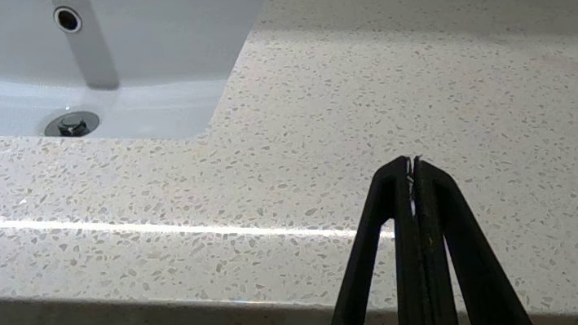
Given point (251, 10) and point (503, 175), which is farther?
point (251, 10)

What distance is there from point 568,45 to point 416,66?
110 millimetres

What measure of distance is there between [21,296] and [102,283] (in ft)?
0.112

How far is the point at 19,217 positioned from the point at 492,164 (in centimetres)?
23.9

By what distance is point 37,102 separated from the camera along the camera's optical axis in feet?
1.881

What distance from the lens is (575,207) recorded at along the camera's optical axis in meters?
0.232

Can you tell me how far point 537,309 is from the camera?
194mm

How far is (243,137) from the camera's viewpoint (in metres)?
0.311

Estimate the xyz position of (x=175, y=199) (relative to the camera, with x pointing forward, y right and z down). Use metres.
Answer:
(0.274, -0.055, 0.019)

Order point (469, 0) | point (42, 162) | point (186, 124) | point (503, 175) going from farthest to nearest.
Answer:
point (186, 124) → point (469, 0) → point (42, 162) → point (503, 175)

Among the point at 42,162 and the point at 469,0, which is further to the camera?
the point at 469,0

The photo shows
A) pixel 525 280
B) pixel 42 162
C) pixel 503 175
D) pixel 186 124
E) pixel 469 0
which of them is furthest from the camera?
pixel 186 124

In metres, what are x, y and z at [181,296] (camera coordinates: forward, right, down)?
(0.225, -0.044, 0.056)

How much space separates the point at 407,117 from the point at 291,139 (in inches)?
2.71

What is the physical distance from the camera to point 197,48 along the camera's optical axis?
55.3 centimetres

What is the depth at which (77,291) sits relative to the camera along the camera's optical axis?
0.773 ft

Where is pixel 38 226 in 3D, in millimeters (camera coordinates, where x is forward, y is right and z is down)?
(272, -118, 32)

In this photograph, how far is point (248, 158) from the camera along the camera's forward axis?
29.3 cm

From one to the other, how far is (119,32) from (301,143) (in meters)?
0.343

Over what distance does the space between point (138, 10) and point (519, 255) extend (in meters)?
0.458

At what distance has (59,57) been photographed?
59.8 centimetres

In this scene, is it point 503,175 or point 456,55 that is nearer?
point 503,175

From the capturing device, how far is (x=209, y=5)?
532mm
